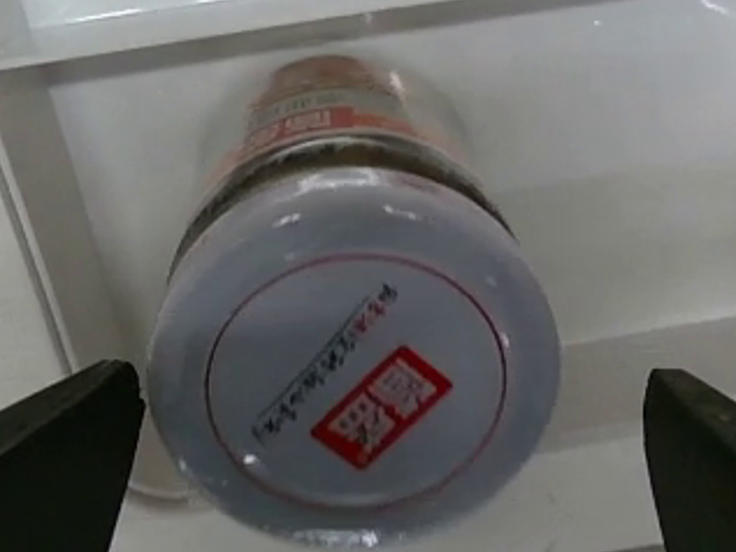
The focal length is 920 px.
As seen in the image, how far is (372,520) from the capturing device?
0.15 meters

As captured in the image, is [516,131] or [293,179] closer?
[293,179]

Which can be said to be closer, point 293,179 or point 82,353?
point 293,179

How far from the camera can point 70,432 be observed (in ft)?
0.41

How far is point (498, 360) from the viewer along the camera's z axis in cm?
13.6

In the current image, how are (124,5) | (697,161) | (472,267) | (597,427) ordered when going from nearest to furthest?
(472,267)
(124,5)
(697,161)
(597,427)

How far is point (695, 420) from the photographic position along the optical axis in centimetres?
11.9

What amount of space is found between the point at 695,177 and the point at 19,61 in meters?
0.16

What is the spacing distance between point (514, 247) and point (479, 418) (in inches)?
1.07

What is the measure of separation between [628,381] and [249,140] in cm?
13.4

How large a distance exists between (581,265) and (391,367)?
0.12 metres

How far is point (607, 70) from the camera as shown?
8.48 inches

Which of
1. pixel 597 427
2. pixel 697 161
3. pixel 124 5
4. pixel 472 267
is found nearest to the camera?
pixel 472 267

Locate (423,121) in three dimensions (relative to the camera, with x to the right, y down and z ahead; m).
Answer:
(0.011, -0.030, 0.177)

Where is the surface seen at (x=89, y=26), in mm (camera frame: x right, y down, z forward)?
(-60, -54, 202)

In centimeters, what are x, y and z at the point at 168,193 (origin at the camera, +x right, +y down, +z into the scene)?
(-4.8, -2.0, 22.2)

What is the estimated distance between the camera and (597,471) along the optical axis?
27.0cm

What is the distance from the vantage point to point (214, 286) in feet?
0.42

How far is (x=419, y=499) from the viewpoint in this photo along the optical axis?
14.6 centimetres

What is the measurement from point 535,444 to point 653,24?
0.12 metres

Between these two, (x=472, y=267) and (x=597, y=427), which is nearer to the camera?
(x=472, y=267)

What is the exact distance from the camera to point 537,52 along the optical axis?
213 mm
